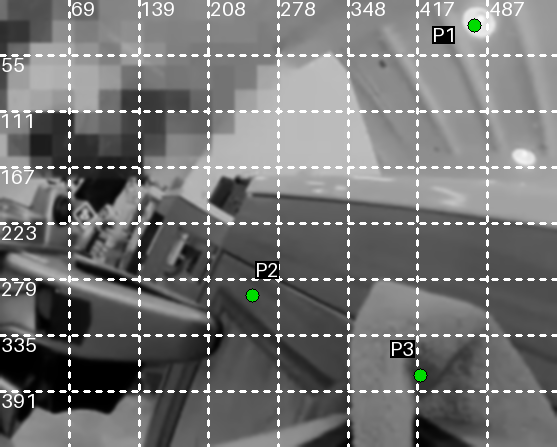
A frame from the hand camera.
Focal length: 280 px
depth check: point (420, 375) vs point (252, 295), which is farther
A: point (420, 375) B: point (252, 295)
B

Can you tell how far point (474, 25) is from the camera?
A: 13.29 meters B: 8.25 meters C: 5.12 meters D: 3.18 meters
D

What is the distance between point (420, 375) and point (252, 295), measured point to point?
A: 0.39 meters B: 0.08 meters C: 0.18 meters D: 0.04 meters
C

